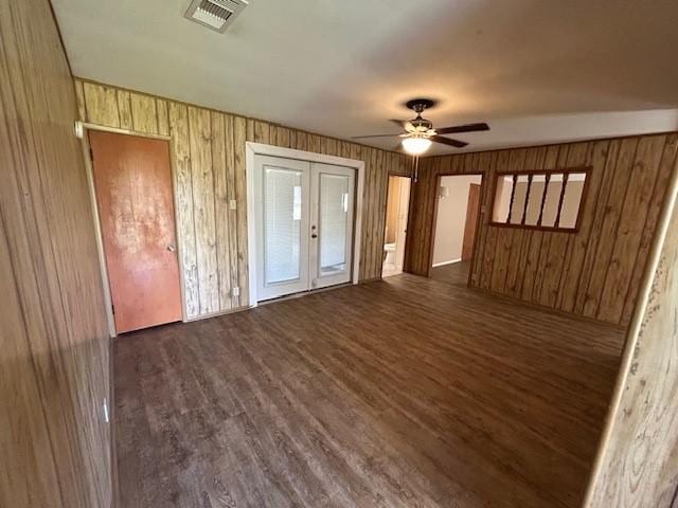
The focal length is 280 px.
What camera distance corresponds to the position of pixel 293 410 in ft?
6.56

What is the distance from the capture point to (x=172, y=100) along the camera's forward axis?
2.86 m

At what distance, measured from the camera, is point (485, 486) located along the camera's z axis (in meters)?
1.53

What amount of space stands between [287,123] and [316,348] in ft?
9.06

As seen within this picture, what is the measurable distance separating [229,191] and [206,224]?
488 mm

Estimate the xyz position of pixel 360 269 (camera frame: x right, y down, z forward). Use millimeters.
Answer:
(400, 283, 5199)

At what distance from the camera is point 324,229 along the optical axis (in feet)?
14.8

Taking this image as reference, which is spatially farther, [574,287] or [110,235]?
[574,287]

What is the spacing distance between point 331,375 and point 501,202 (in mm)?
4455

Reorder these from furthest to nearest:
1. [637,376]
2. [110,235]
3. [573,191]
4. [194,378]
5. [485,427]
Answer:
[573,191], [110,235], [194,378], [485,427], [637,376]

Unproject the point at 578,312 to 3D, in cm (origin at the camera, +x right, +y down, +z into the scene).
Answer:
(337, 83, 397)

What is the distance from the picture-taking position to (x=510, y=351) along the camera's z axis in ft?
9.62

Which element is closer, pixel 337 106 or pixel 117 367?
pixel 117 367

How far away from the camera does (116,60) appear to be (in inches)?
82.7

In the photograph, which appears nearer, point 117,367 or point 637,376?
point 637,376

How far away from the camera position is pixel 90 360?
4.49 ft

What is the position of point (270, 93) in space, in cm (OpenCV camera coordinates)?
(-64, -150, 263)

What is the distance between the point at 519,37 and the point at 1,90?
2.21 m

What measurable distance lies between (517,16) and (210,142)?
291 cm

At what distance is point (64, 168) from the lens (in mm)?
1336

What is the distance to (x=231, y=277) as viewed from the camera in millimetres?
3572

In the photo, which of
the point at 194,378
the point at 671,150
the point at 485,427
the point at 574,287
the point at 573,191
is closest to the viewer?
the point at 485,427

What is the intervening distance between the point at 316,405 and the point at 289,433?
0.95ft
